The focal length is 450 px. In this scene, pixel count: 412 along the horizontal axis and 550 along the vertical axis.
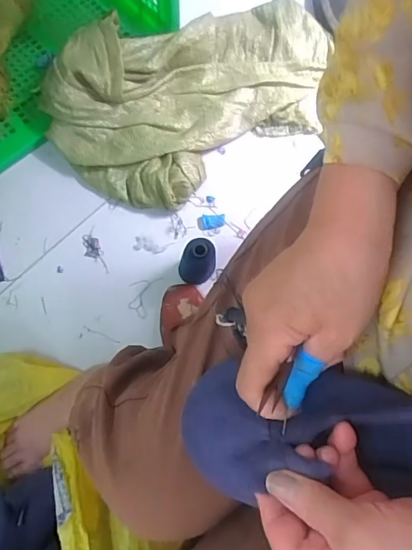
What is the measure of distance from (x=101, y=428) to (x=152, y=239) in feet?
1.661

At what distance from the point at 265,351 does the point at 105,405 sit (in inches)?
7.41

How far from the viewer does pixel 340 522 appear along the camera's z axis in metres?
0.233

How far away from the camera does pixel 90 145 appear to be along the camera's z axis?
85.3 cm

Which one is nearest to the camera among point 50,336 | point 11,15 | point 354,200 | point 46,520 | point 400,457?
point 354,200

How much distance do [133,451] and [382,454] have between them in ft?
0.557

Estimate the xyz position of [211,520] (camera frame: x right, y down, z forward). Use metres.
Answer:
(0.004, 0.178, 0.334)

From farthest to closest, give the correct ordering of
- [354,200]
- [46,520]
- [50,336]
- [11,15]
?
1. [11,15]
2. [50,336]
3. [46,520]
4. [354,200]

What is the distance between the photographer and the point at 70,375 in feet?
2.463

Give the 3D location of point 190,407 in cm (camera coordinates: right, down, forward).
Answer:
(-1.1, 8.9, 30.7)

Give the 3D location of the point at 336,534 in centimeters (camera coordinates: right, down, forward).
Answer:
(6.6, 13.1, 23.4)

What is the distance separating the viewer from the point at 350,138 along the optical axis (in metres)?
0.263

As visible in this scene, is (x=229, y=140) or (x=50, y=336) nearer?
(x=50, y=336)

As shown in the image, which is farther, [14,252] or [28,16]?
[28,16]

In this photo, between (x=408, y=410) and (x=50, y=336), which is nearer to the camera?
(x=408, y=410)

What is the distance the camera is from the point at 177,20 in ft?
2.999

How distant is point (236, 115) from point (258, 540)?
0.767m

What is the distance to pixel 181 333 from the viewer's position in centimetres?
77.9

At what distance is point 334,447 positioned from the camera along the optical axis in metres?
0.276

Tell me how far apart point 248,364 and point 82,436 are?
0.746 ft

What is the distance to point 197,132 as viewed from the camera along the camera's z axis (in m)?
0.869

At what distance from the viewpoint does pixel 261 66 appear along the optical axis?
92.4 centimetres
